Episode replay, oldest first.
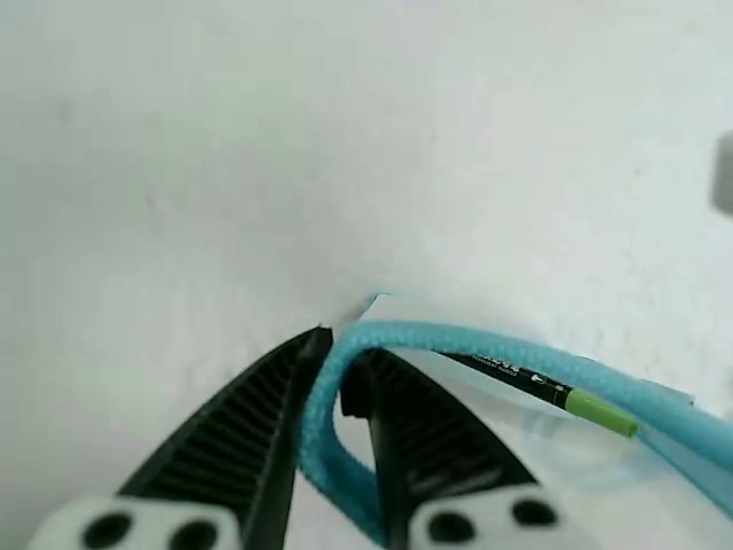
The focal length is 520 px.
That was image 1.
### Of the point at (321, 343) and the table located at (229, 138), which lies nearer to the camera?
Closer: the point at (321, 343)

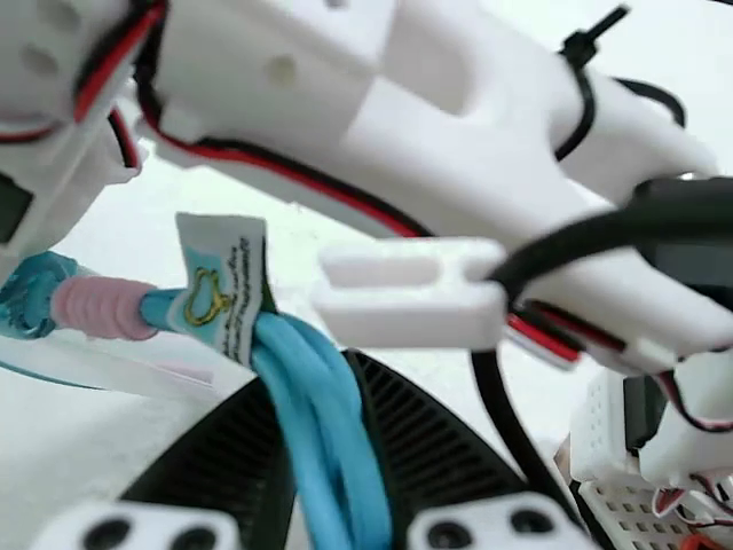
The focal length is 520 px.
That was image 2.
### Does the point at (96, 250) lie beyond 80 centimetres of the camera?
No.

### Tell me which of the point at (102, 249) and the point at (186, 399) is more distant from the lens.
It would be the point at (102, 249).

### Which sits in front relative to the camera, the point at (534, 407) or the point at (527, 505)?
Should be the point at (527, 505).

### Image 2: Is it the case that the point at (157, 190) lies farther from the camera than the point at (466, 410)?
Yes.

